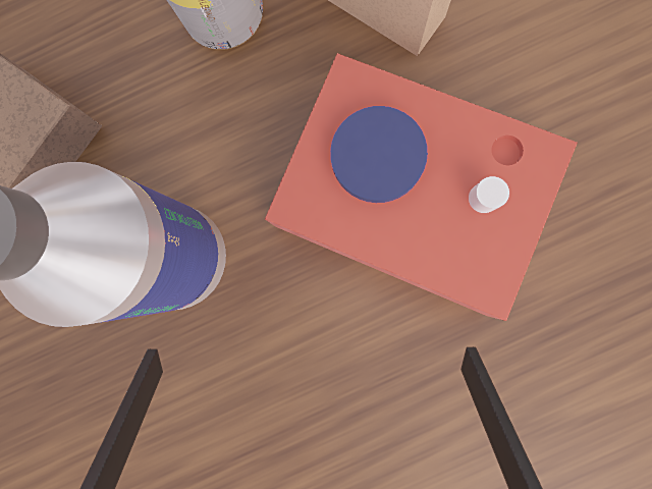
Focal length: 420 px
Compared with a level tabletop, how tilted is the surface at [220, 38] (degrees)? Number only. 90
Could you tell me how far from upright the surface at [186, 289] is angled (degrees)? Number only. 0
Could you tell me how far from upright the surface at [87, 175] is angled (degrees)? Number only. 35
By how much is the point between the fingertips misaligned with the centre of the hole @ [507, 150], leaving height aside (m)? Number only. 0.132
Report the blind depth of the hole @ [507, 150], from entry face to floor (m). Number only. 0.005
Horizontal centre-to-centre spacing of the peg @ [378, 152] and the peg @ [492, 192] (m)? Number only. 0.060
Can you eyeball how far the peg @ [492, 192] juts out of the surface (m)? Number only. 0.015
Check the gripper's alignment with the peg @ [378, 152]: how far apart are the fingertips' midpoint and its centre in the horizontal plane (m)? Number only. 0.094
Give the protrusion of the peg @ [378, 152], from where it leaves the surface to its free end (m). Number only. 0.008
